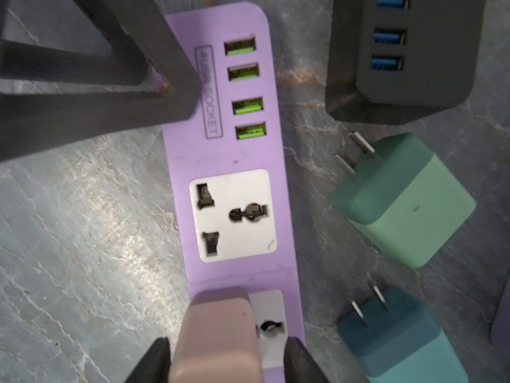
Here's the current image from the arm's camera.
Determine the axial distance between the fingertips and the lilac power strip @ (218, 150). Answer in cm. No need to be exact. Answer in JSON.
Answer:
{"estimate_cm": 4}
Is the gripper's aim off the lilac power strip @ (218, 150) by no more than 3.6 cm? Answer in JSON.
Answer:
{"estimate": false}
